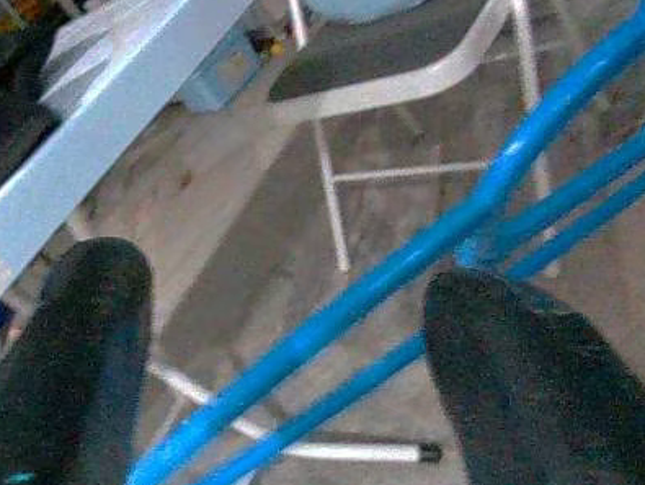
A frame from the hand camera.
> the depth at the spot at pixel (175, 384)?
~88.2 centimeters.
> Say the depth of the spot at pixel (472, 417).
~8.6 centimeters.
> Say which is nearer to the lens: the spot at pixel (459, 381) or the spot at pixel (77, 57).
The spot at pixel (459, 381).
